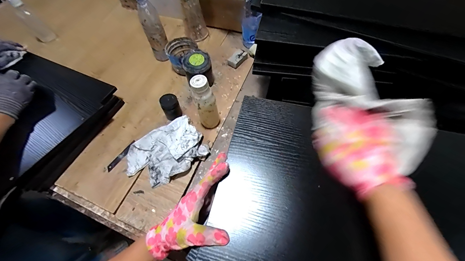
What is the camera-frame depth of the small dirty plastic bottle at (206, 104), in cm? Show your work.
Edge pixels: (196, 75), (214, 128)
Physical span parallel to the image plane ≈ 14.6 cm
Span in pixels = √((214 − 196)² + (128 − 75)²) = 56 px
Focal length ≈ 200 px
Distance = focal length × physical span ÷ span in pixels = 200 × 14.6 ÷ 56 = 52.1 cm
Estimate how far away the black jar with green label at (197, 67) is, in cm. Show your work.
Edge pixels: (188, 51), (211, 86)
Physical span parallel to the image plane ≈ 13.3 cm
Span in pixels = √((211 − 188)² + (86 − 51)²) = 42 px
Distance = focal length × physical span ÷ span in pixels = 200 × 13.3 ÷ 42 = 63.3 cm
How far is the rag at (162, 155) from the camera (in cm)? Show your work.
Edge pixels: (128, 176), (198, 130)
Physical span parallel to the image plane ≈ 22.4 cm
Span in pixels = √((198 − 128)² + (176 − 130)²) = 84 px
Distance = focal length × physical span ÷ span in pixels = 200 × 22.4 ÷ 84 = 53.3 cm
